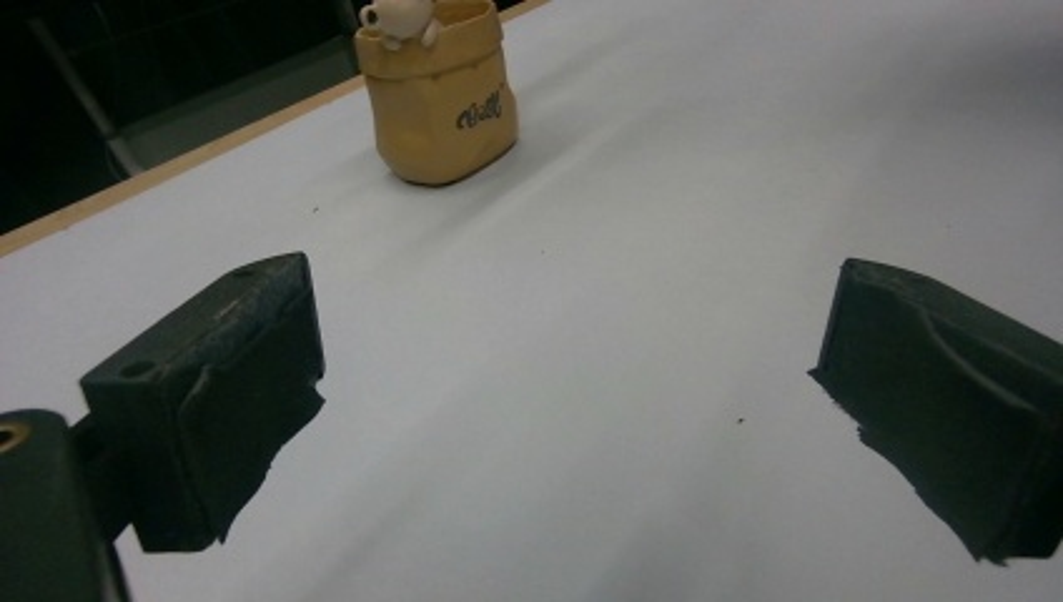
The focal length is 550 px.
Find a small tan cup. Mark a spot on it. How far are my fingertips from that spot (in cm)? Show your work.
Where the fingertips would meet: pixel (580, 310), depth ≈ 11.2 cm
Small tan cup: pixel (439, 94), depth ≈ 27.4 cm
Forward = object depth − fingertip depth = 27.4 − 11.2 = 16.2 cm
Right of the fingertips ≈ -5.6 cm
Down from the fingertips ≈ -10.7 cm
Total distance = √(forward² + right² + down²) = √(16.2² + (-5.6)² + (-10.7)²) = 20.2 cm
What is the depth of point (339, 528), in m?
0.16
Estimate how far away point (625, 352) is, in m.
0.19
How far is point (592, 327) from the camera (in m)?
0.20
